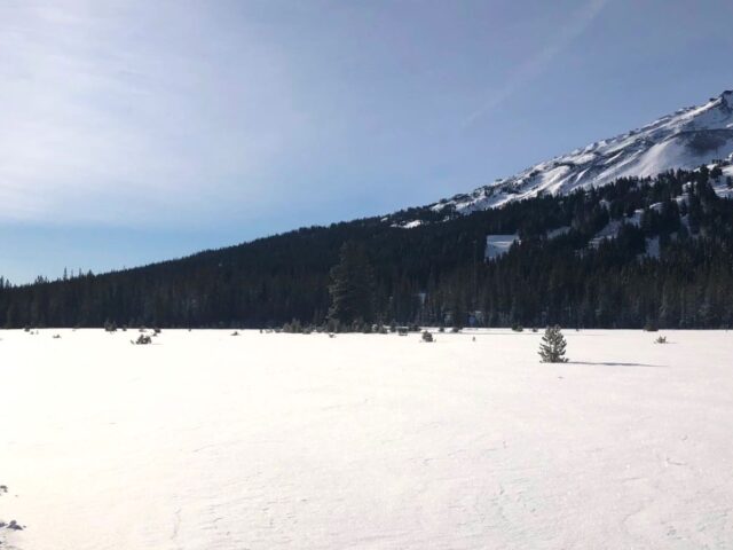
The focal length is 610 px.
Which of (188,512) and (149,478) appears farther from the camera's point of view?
(149,478)

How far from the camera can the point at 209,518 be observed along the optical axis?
550 cm

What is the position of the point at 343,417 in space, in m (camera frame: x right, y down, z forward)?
(-0.37, 2.44, 10.41)

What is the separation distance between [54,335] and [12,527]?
53600 millimetres

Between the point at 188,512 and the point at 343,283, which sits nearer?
the point at 188,512

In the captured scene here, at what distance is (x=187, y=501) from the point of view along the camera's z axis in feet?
19.8

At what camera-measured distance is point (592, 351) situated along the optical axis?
86.6 ft

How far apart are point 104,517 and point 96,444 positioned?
11.6ft

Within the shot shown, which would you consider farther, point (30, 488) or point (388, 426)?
point (388, 426)

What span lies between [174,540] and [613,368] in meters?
15.7

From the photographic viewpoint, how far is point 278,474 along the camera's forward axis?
6.91 m

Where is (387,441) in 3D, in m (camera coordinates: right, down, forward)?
(0.32, 2.33, 8.46)

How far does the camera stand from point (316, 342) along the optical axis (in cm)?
3730

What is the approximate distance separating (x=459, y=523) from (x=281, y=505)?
1724mm

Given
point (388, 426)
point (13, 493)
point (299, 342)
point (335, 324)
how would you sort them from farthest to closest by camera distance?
point (335, 324) → point (299, 342) → point (388, 426) → point (13, 493)

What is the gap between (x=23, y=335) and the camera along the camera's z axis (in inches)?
2287

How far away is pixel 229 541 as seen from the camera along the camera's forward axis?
4.93 meters

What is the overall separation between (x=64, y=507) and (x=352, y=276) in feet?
176

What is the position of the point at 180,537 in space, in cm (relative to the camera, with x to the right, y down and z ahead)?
(-149, 213, 506)

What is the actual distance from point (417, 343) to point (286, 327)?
3006 centimetres

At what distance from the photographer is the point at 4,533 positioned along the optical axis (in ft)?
17.4

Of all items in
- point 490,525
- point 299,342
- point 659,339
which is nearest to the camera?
point 490,525

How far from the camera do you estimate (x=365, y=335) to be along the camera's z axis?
49.3 m
